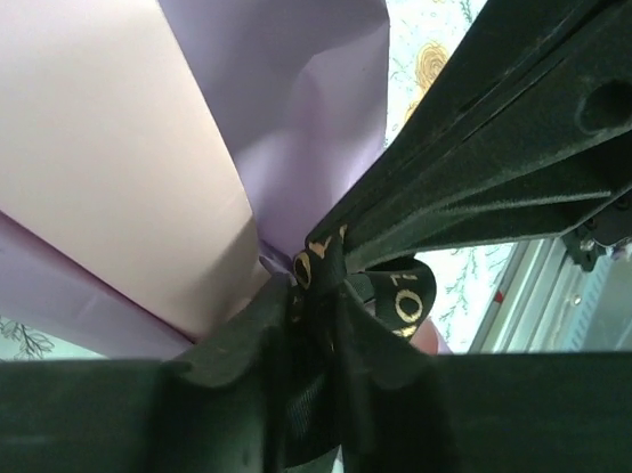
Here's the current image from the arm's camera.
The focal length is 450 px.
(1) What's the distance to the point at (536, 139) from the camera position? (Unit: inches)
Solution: 3.4 in
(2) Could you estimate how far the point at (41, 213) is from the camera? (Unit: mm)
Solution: 90 mm
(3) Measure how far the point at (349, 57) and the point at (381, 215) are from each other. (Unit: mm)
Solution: 86 mm
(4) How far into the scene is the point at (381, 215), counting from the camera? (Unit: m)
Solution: 0.110 m
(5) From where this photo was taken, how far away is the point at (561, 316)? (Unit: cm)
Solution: 40.8 cm
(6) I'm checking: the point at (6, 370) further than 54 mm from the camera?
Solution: no
